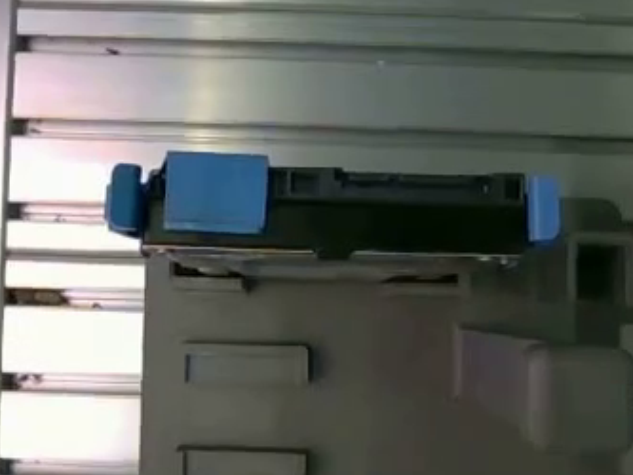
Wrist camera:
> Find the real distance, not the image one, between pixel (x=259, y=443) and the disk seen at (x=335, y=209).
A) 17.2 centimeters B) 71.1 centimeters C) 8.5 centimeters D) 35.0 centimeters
A)
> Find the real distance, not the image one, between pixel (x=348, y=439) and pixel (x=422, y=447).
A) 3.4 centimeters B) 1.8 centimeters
A)
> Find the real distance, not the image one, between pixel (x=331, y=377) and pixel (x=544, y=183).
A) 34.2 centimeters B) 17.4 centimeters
B)
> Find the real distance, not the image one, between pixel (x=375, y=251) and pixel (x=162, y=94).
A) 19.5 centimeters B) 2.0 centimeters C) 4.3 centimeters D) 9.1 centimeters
A)
